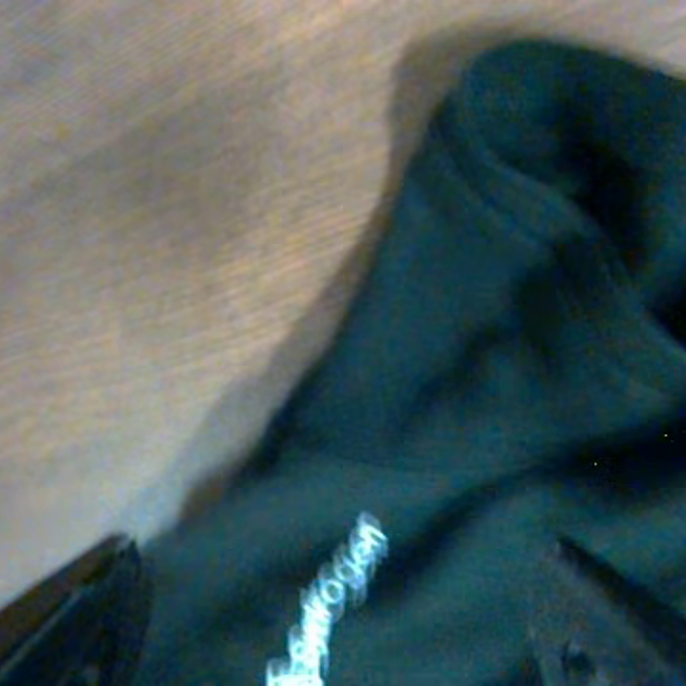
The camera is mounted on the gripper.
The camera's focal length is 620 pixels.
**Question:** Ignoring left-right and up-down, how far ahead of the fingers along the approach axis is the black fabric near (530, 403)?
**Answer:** 3.7 in

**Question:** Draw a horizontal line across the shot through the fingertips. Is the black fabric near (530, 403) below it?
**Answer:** No

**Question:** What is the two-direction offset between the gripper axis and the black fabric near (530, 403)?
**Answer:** Right: 2.3 in and down: 1.0 in

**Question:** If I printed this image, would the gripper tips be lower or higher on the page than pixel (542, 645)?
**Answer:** Higher

